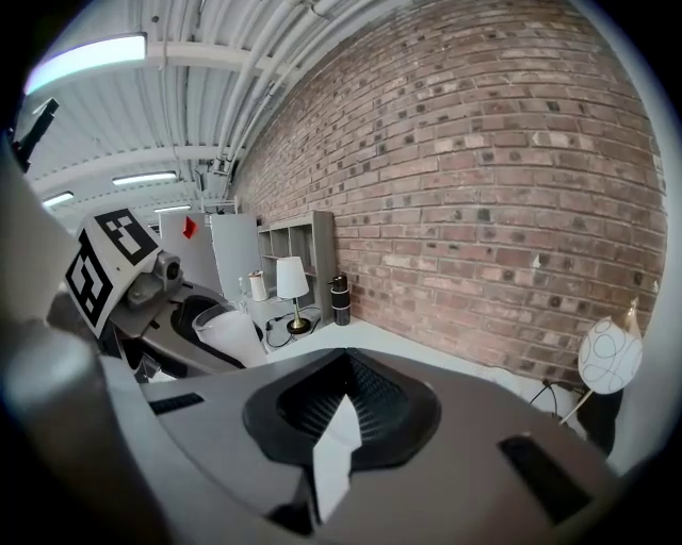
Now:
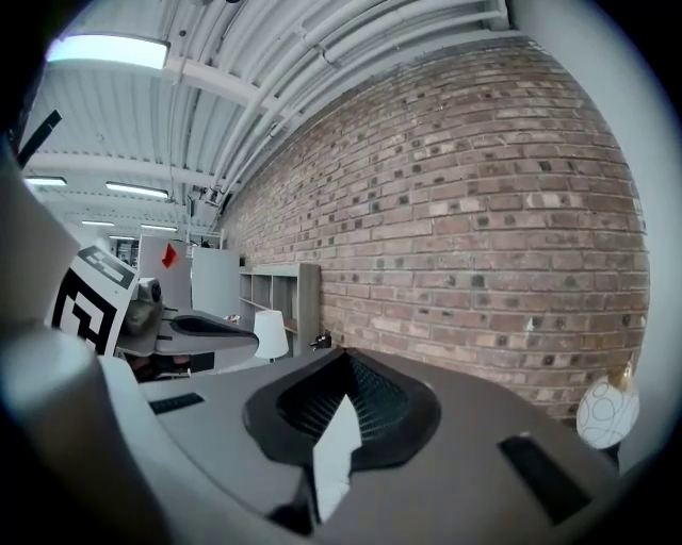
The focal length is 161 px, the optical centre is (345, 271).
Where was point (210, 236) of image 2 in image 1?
[224, 205]
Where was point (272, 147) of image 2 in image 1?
[273, 106]
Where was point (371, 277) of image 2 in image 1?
[381, 217]
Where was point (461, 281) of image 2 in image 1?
[468, 215]
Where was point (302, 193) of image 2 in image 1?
[308, 145]
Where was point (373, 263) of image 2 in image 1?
[382, 203]
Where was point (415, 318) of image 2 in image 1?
[423, 253]
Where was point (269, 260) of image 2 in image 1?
[284, 216]
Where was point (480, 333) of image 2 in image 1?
[486, 267]
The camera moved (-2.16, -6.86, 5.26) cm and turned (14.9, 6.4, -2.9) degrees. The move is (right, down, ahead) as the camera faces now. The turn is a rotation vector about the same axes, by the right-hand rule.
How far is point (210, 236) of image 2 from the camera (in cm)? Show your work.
In image 1: (224, 205)
Lens distortion: too large to triangulate
Depth ≈ 219.4 cm
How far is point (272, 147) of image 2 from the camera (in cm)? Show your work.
In image 1: (273, 106)
Lens distortion: too large to triangulate
Depth ≈ 131.5 cm
